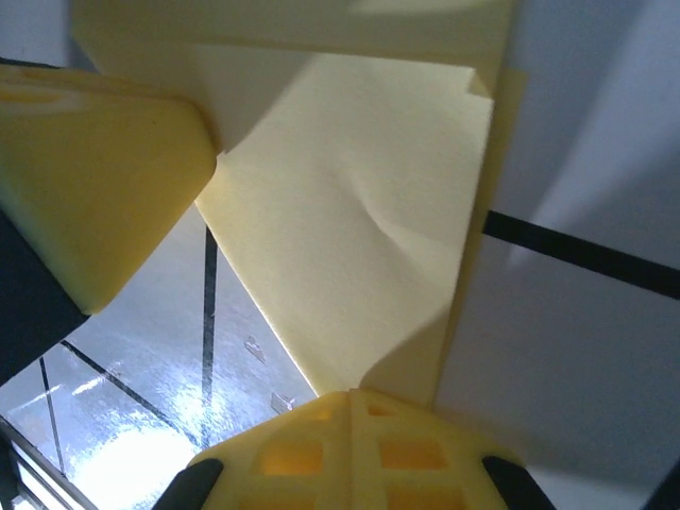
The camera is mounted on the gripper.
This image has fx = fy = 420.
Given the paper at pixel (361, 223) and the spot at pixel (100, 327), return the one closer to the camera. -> The paper at pixel (361, 223).
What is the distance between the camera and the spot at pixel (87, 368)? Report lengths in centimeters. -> 16.3 centimeters.
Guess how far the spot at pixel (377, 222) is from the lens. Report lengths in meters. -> 0.076 meters.
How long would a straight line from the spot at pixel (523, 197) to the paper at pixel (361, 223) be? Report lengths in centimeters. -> 2.8 centimeters.
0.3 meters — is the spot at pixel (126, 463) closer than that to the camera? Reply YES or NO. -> YES.
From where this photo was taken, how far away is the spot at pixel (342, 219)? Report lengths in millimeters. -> 80 millimeters.
